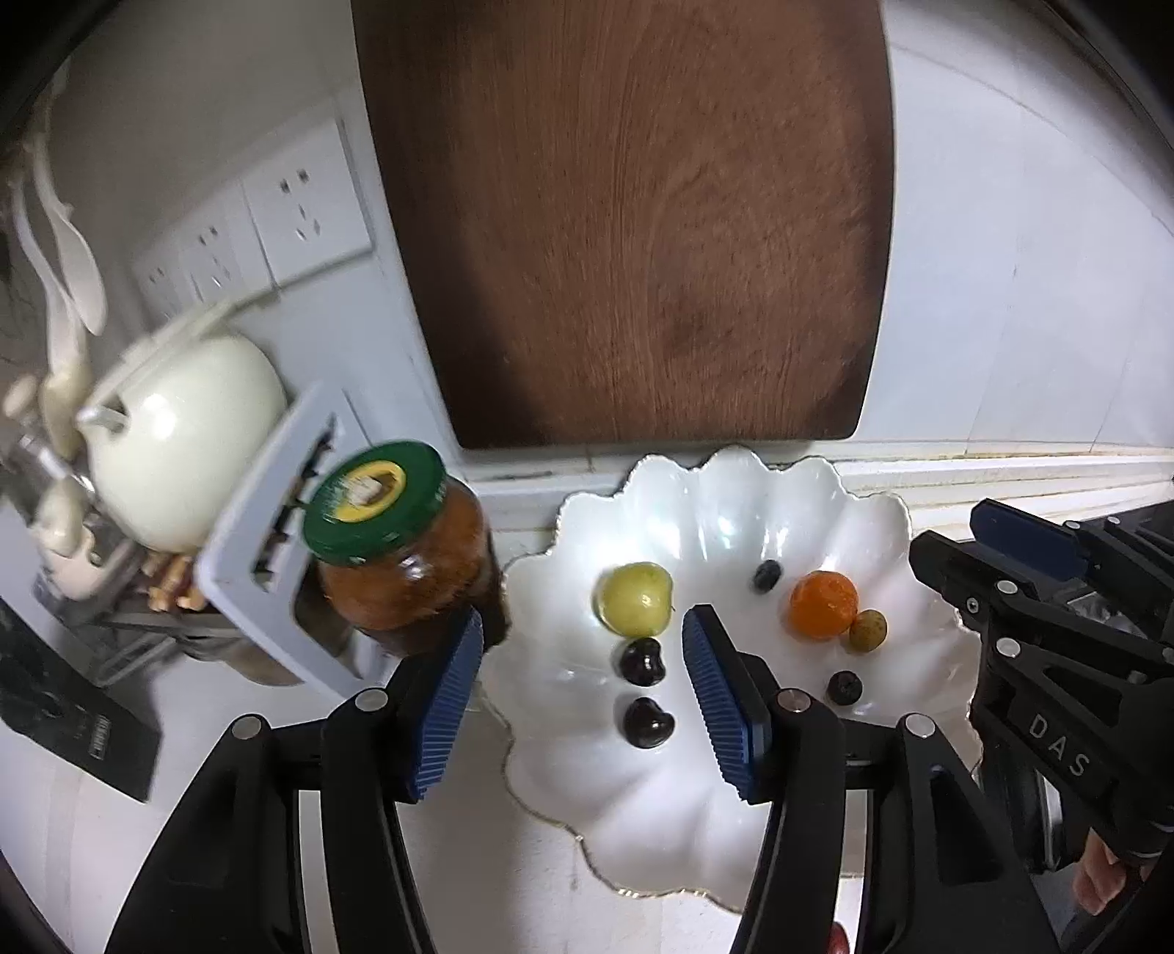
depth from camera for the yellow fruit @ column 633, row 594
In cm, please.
Approximately 25.5 centimeters.
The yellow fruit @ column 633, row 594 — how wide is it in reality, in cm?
4.5 centimeters or so.
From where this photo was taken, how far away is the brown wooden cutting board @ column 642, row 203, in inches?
About 7.1 inches.
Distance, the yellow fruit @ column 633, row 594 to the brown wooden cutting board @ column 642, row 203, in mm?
About 210 millimeters.
